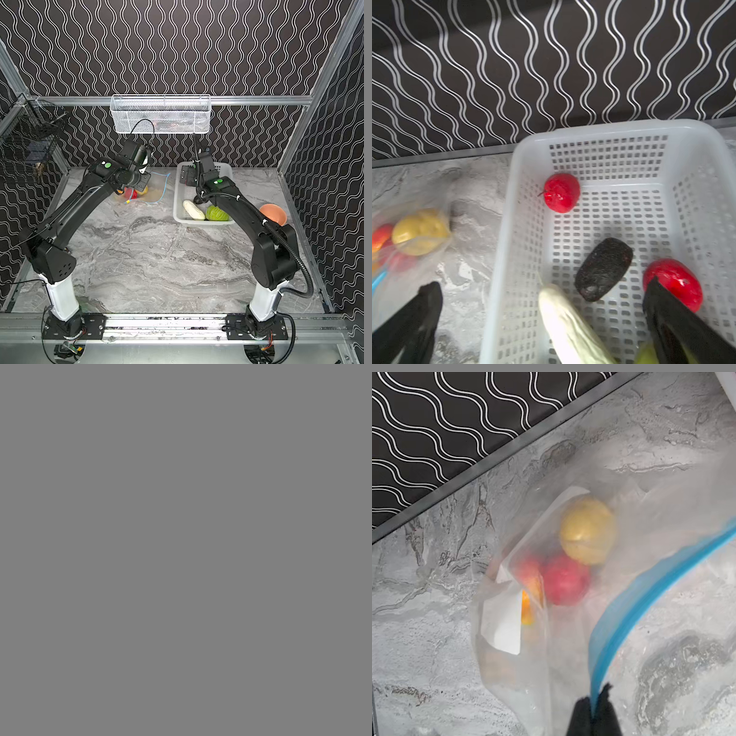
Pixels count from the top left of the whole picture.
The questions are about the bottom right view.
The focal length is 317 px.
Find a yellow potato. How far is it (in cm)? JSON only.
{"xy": [588, 529], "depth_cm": 37.6}
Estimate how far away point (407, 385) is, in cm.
37.2
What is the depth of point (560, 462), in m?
0.434
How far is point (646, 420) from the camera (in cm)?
40.3
